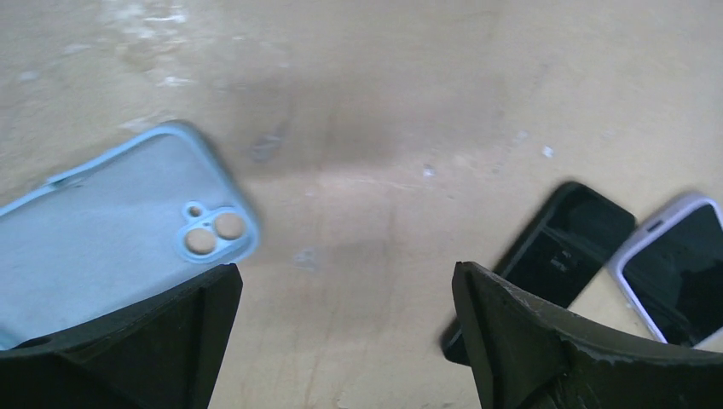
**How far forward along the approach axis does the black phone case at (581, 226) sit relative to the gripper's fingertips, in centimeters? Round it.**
Approx. 6 centimeters.

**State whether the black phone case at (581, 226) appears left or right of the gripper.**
Hmm, right.

